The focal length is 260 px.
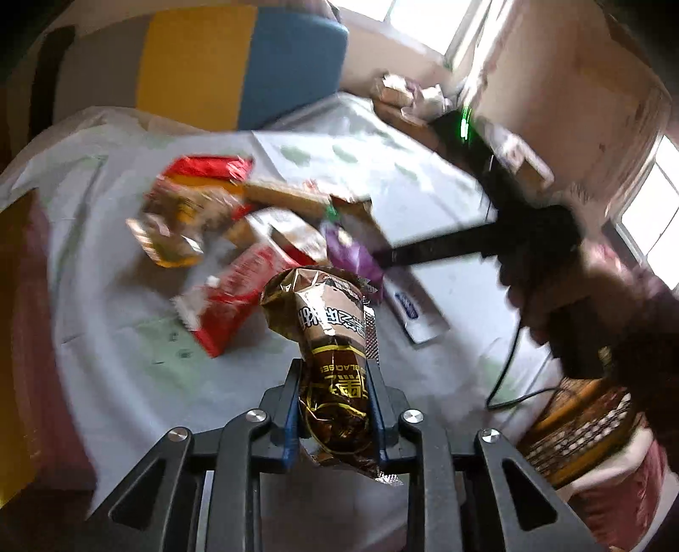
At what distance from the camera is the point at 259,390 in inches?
5.53

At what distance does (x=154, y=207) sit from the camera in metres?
0.199

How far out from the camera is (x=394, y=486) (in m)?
0.123

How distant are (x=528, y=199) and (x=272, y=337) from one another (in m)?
0.177

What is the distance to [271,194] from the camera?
0.229 meters

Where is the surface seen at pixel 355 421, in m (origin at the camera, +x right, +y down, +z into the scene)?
(0.008, 0.046, 0.088)

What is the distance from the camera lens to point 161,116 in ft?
1.805

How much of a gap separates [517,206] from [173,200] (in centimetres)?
24.1

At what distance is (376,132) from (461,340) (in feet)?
2.278

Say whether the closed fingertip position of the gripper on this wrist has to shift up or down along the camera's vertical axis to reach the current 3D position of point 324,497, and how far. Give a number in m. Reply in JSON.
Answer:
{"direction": "down", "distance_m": 0.075}

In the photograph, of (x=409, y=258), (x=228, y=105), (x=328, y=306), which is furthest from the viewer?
(x=228, y=105)

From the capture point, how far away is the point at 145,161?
9.54 inches

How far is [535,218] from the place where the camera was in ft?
0.350

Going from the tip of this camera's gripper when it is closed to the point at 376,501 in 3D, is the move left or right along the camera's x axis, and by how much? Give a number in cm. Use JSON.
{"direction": "right", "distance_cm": 2.5}

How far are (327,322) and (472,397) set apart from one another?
0.503 feet

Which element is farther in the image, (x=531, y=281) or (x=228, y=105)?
(x=228, y=105)

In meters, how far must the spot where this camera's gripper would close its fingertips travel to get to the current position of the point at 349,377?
0.033

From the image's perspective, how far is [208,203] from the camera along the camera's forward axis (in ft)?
0.585

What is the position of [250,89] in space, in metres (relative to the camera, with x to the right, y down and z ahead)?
(-0.279, -0.695, 0.641)

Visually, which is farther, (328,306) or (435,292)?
(435,292)

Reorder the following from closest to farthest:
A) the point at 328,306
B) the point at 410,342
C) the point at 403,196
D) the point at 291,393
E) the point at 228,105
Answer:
the point at 291,393, the point at 328,306, the point at 410,342, the point at 403,196, the point at 228,105

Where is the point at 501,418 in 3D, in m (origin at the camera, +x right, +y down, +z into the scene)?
(0.146, 0.106, 0.173)

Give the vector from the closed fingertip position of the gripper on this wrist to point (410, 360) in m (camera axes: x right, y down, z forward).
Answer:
(0.058, 0.014, 0.056)

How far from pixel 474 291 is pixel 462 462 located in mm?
250

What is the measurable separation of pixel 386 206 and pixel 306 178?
11.2 centimetres

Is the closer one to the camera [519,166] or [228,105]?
[519,166]

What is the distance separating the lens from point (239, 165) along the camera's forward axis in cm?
26.5
